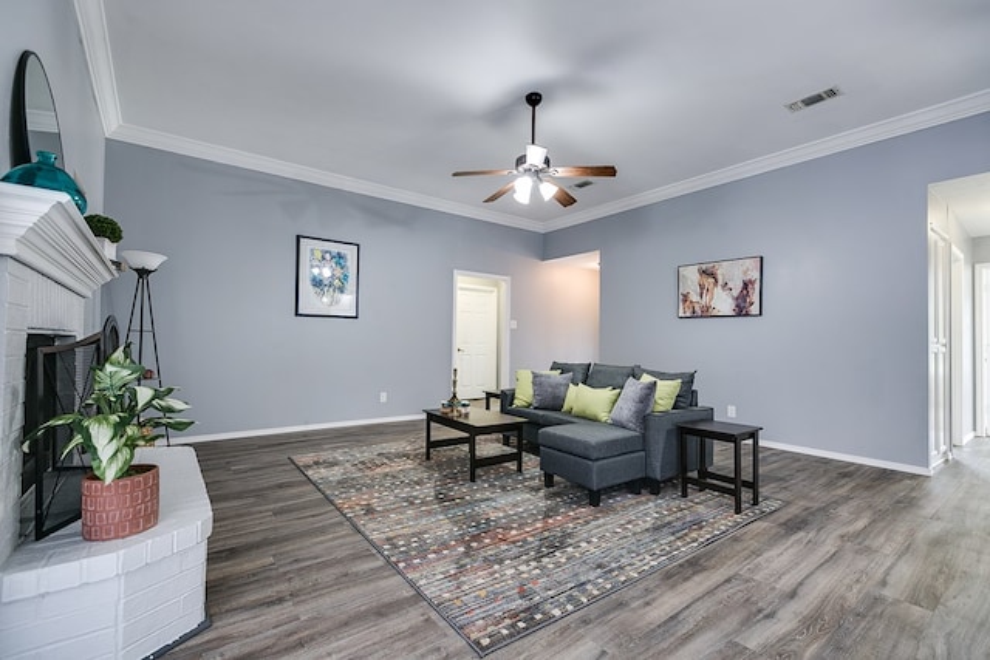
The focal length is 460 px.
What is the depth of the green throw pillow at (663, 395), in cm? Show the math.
Opposite edges: (639, 380), (682, 380)
Physical span ≈ 32.2 cm
Span in pixels = 682 - 639 = 43 px
Depth = focal length × physical span / span in pixels = 460 × 32.2 / 43 = 344.5 cm
